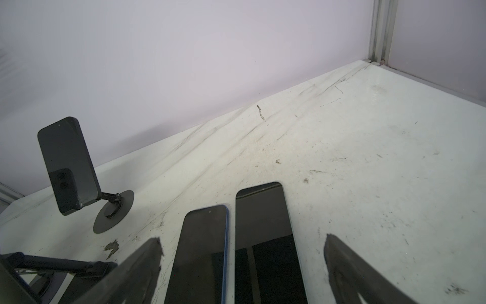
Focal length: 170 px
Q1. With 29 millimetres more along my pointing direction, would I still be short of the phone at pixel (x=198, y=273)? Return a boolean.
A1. true

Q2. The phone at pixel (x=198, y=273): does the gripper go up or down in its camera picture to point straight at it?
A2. down

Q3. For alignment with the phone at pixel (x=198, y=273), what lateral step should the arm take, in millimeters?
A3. 47 millimetres left

